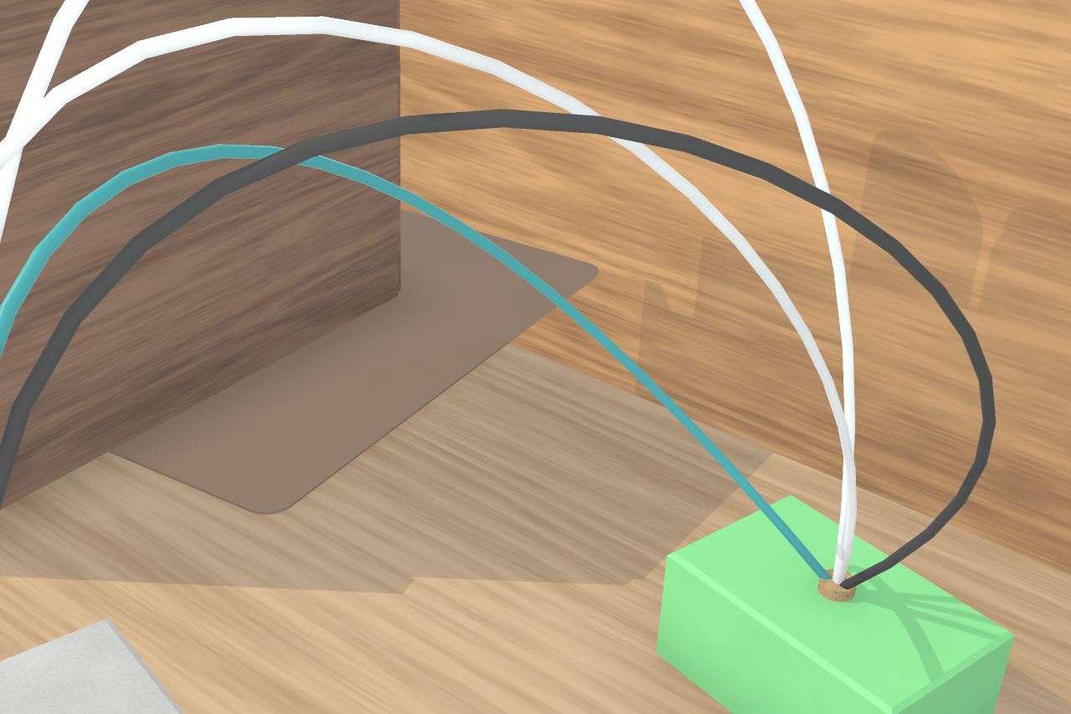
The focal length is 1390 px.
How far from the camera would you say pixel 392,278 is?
870 millimeters
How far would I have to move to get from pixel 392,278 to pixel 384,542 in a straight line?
253 millimeters
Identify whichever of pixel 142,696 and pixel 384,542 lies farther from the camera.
Pixel 384,542
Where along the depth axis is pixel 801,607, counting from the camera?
542 millimeters
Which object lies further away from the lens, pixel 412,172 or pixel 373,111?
Pixel 412,172
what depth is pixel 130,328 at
698 millimeters
